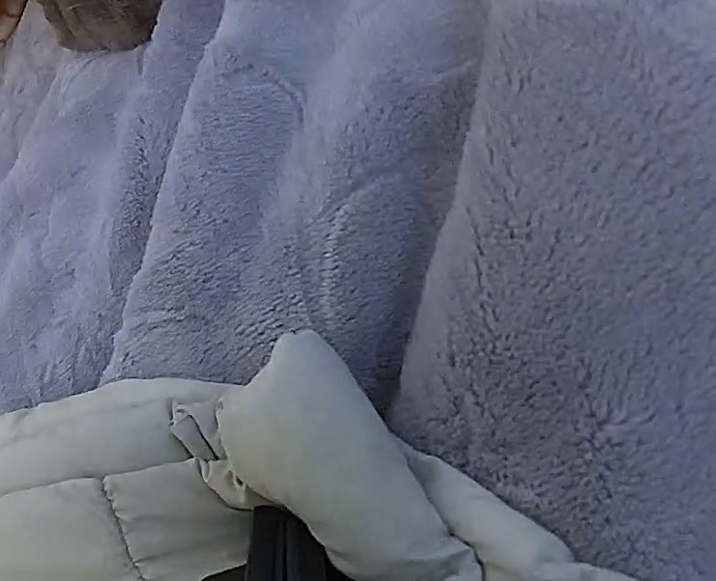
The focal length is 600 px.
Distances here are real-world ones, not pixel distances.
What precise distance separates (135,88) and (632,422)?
164 millimetres

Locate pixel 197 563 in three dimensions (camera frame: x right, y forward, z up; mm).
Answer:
(-30, 101, -52)

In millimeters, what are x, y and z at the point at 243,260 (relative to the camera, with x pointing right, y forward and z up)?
(-23, 118, 6)

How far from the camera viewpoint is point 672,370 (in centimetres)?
7.1

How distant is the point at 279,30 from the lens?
0.417ft

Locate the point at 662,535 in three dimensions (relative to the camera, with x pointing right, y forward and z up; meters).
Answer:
(0.044, 0.070, -0.032)

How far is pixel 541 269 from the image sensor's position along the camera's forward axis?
8.2 cm

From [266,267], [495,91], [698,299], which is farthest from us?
[266,267]

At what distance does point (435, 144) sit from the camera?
103 mm

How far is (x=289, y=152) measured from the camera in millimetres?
117

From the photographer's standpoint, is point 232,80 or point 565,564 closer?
point 565,564

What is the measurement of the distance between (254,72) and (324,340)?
67 mm

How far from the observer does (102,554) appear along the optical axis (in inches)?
3.88

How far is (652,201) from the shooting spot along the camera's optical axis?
7.4cm

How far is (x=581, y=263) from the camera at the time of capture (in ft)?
0.257

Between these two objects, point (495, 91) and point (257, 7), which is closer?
point (495, 91)

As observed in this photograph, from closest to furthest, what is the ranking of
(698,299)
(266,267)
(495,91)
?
(698,299)
(495,91)
(266,267)

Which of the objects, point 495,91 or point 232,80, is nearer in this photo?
point 495,91

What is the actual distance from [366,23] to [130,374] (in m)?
0.096

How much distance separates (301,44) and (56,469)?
10.6 cm

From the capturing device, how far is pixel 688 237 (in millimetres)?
72

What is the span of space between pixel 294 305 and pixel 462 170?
40 millimetres

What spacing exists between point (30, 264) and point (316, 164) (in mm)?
121
